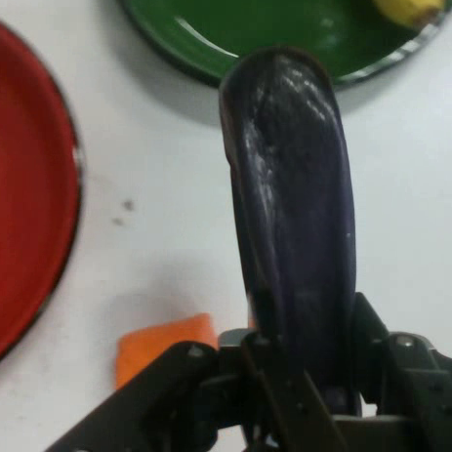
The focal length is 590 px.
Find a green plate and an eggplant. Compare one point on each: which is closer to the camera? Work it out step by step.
Green plate: at (258, 26), depth ≈ 37.2 cm
Eggplant: at (293, 207), depth ≈ 16.0 cm
Compare the depths: 16.0 < 37.2
Answer: eggplant
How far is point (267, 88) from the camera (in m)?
0.16
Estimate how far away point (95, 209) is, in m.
0.36
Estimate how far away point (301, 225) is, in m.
0.16
